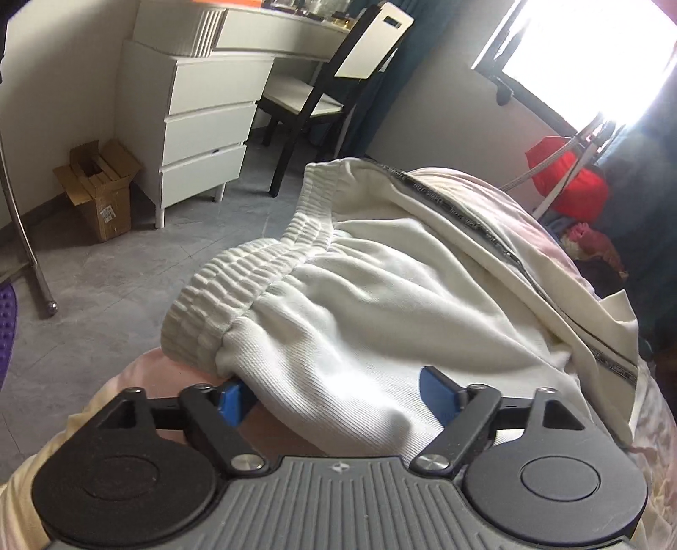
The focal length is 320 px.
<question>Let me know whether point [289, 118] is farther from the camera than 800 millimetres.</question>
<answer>Yes</answer>
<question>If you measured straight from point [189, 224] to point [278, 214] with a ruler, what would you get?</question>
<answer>My estimate is 384 millimetres.</answer>
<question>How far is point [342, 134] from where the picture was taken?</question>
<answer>Close to 1601 millimetres.</answer>
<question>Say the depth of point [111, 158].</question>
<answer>Close to 814 millimetres.</answer>
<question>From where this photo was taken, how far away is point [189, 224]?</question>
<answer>Estimated at 1073 millimetres.</answer>
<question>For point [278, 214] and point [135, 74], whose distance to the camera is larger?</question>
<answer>Probably point [278, 214].</answer>
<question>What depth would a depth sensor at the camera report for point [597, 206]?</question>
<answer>Maybe 989 millimetres.</answer>
